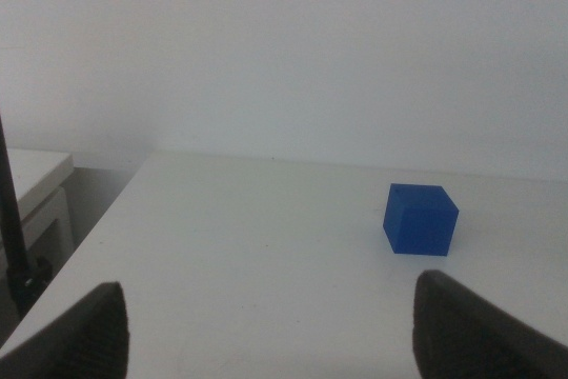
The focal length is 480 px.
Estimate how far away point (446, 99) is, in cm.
60.0
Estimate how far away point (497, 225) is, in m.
0.53
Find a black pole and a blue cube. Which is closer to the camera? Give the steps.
Black pole: pixel (26, 282), depth: about 48.8 cm
Blue cube: pixel (422, 211), depth: about 43.9 cm
Comparison: 43.9 < 48.8
Closer: blue cube
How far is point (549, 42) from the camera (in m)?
0.56
